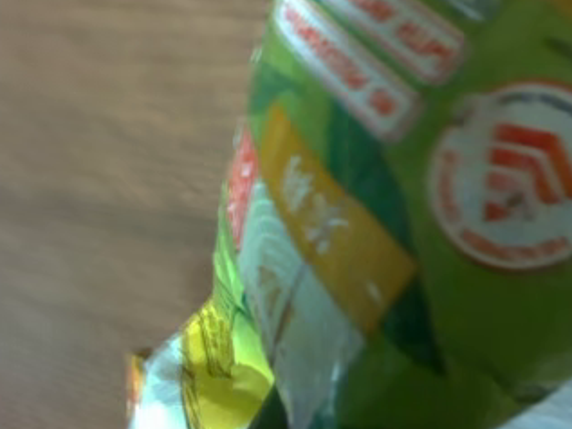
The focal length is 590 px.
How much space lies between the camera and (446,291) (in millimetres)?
61

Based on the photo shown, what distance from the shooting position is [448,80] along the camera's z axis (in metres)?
0.062

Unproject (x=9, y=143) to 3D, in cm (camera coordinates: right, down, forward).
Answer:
(-7.4, -2.0, 16.5)

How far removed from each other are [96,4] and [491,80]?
0.360 ft

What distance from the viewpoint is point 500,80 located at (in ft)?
0.197

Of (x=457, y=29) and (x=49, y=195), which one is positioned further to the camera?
(x=49, y=195)

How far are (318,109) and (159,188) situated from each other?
8.2cm

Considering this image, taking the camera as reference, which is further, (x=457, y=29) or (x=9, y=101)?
(x=9, y=101)

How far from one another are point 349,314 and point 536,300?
2.0 centimetres

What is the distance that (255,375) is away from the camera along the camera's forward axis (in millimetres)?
103

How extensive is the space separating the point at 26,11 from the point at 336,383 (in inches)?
5.16

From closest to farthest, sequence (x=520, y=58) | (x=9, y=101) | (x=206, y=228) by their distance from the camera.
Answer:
(x=520, y=58) < (x=206, y=228) < (x=9, y=101)

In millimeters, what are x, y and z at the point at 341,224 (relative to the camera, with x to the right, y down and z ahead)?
(6, 1, 67)

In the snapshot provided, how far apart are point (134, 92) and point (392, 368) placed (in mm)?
102

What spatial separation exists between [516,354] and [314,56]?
0.136ft

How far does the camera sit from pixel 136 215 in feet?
0.492

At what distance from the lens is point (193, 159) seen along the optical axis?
0.451 ft

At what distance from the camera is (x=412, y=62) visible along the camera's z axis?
6.4 centimetres

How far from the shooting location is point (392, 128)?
64 millimetres

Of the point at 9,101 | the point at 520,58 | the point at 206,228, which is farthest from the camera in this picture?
the point at 9,101

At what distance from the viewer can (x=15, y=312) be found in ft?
0.595

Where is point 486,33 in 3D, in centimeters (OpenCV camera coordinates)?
(2.2, -2.0, 6.1)

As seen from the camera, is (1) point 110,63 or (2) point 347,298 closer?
(2) point 347,298
